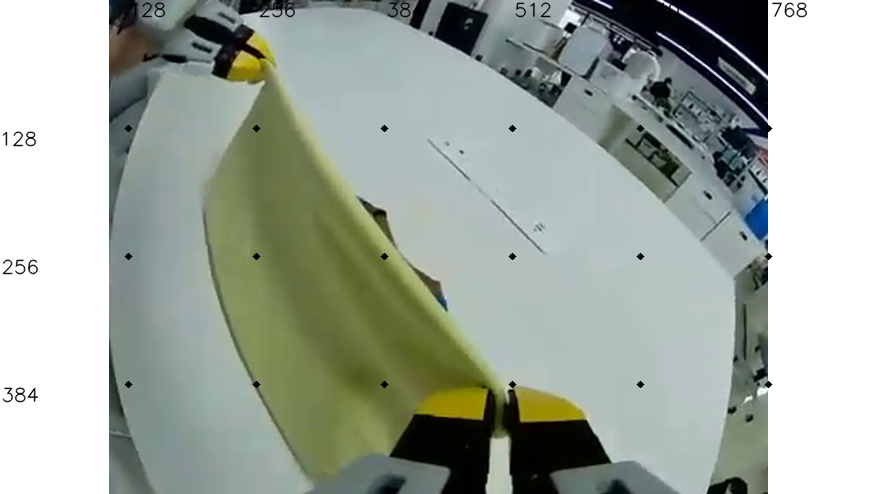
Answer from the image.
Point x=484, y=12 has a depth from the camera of 205.1 cm.
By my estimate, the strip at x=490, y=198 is 45.7 cm from the camera.
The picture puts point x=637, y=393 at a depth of 28.6 cm.
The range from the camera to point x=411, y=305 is 12.3 cm.
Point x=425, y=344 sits 12.1 cm from the camera.
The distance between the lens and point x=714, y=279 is 54.4 cm.
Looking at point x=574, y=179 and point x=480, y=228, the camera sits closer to point x=480, y=228.
